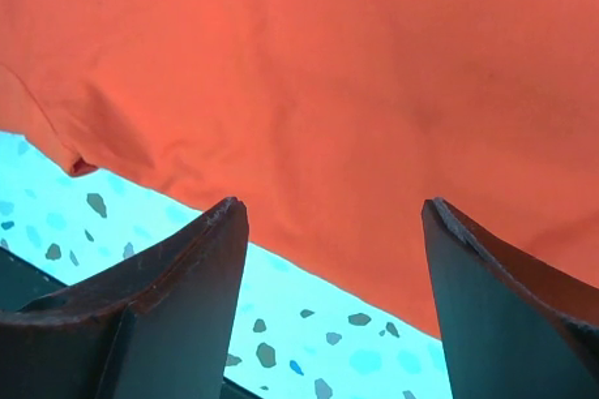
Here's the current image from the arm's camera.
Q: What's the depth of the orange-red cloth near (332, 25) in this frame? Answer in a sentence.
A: From where the picture was taken, the orange-red cloth near (332, 25) is about 24.0 cm away.
